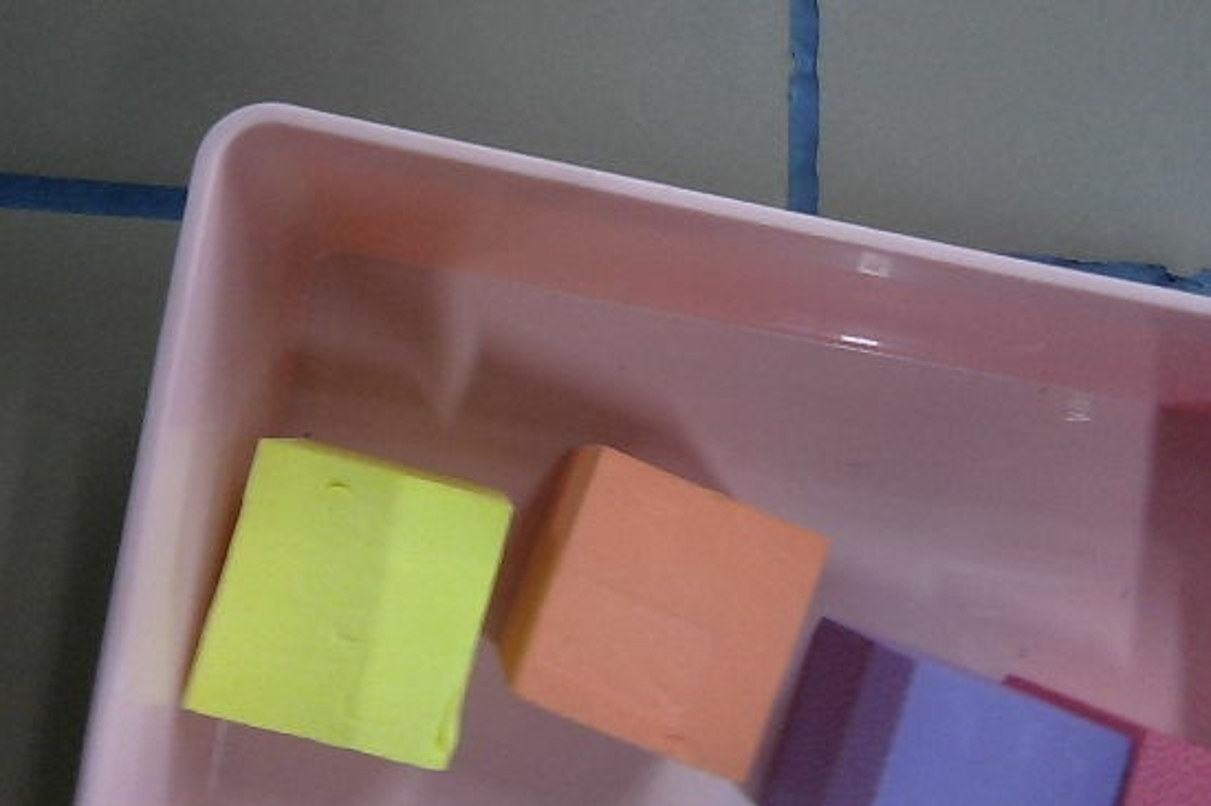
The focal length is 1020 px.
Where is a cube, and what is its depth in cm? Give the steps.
Location: (344, 622)
Endpoints: (315, 738), (382, 460)
Apparent size = sqrt((382 - 315)**2 + (738 - 460)**2) = 286 px
Real size ~ 6.3 cm
Distance = focal length * real size / apparent size = 1020 * 6.3 / 286 = 22.5 cm
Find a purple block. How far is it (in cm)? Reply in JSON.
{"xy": [910, 758], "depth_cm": 24.8}
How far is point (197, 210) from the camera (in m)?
0.200
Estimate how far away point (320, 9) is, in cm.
30.9
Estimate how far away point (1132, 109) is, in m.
0.341
